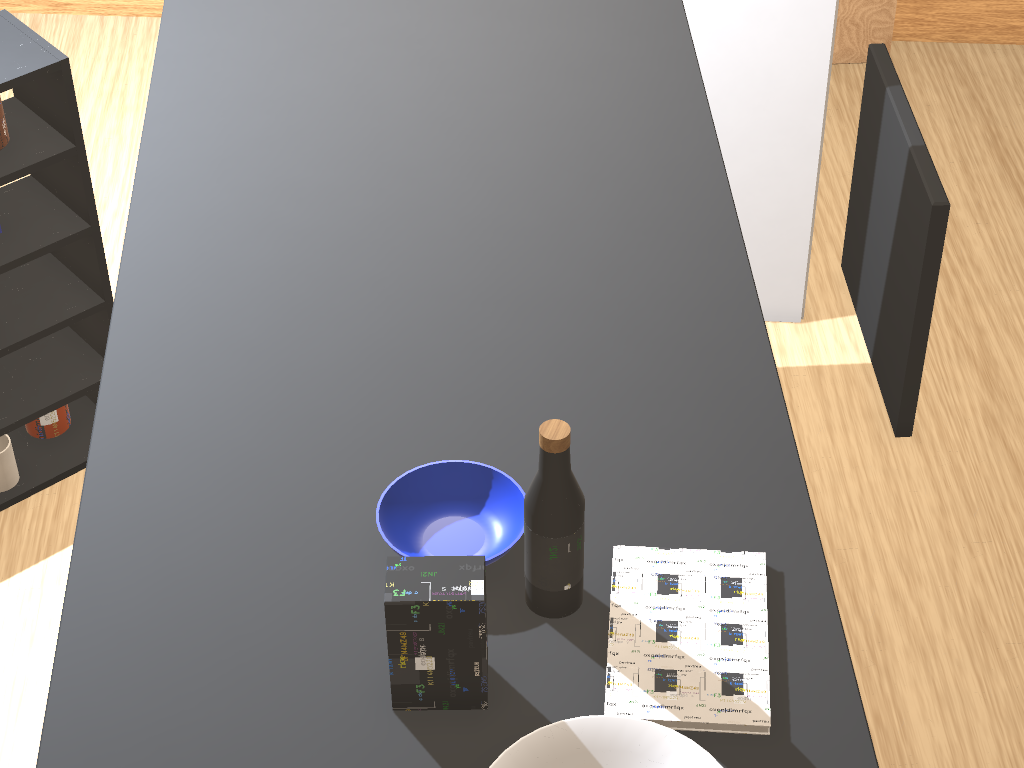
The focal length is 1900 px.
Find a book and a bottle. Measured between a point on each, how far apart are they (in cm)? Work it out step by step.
Book: pixel (689, 639), depth ≈ 189.8 cm
Bottle: pixel (554, 528), depth ≈ 185.7 cm
Gap across the image ≈ 17.7 cm
Depth gap = 189.8 - 185.7 = 4.1 cm
Distance = √(gap across the image² + depth gap²) = √(17.7² + 4.1²) = 18.2 cm
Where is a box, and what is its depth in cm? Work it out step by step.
Location: (437, 632)
Edges: (386, 633), (486, 632)
Span in the image = √((486 - 386)² + (633 - 632)²) = 100 px
Actual span ≈ 9.3 cm
Depth = focal length × actual span / span in the image = 1900 × 9.3 / 100 = 176.7 cm
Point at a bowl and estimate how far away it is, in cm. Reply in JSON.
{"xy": [452, 511], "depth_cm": 205.5}
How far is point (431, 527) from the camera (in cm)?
203.7
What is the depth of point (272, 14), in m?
2.894
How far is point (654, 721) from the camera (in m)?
1.825
